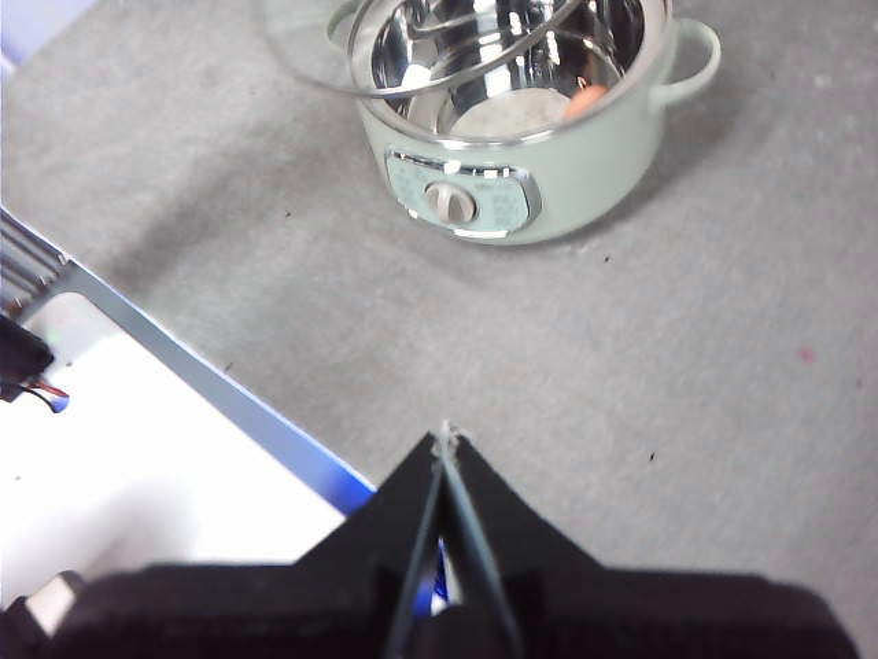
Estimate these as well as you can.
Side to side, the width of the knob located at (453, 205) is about 1.0 inches.
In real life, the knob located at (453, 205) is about 1.5 inches long.
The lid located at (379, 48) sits 18.9 inches from the camera.
